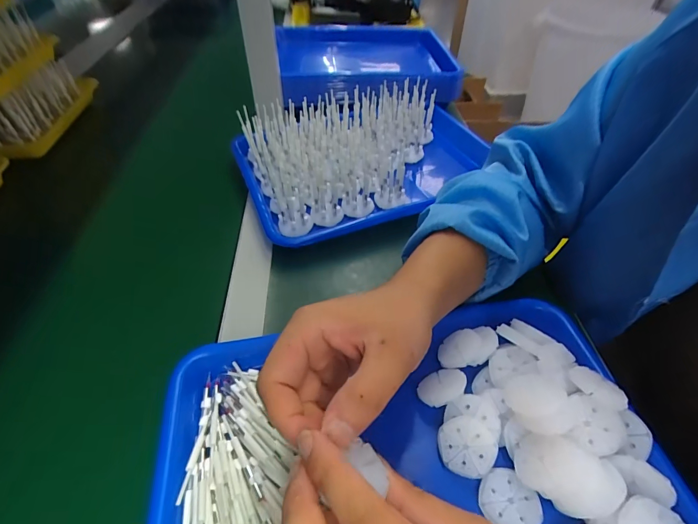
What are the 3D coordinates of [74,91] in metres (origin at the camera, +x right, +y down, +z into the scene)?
(-0.461, -0.286, 0.630)

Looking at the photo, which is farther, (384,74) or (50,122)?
(384,74)

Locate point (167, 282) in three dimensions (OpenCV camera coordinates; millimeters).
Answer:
(-343, 39, 711)

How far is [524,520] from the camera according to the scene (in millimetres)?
239

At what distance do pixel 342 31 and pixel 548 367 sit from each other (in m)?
0.744

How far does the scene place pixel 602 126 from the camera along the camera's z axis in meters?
0.289

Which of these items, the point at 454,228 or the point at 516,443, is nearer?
the point at 516,443

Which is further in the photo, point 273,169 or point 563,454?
point 273,169

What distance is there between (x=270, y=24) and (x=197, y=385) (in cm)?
41.8

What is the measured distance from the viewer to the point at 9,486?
578 mm

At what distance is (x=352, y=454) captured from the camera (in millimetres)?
194

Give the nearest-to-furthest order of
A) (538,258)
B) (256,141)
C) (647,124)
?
(647,124) → (538,258) → (256,141)

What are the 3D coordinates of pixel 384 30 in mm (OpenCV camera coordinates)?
(71, -459, 745)

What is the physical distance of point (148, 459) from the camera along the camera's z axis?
2.279 feet

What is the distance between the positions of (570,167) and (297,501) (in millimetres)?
318

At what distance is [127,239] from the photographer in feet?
2.179

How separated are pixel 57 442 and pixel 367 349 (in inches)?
27.69

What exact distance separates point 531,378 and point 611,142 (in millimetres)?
188

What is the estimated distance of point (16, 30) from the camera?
54.1 cm

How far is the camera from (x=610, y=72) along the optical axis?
0.974 feet

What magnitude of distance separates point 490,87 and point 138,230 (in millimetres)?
1958

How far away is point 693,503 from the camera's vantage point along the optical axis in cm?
23.2

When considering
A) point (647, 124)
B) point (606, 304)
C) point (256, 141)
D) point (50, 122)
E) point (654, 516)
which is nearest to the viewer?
point (654, 516)
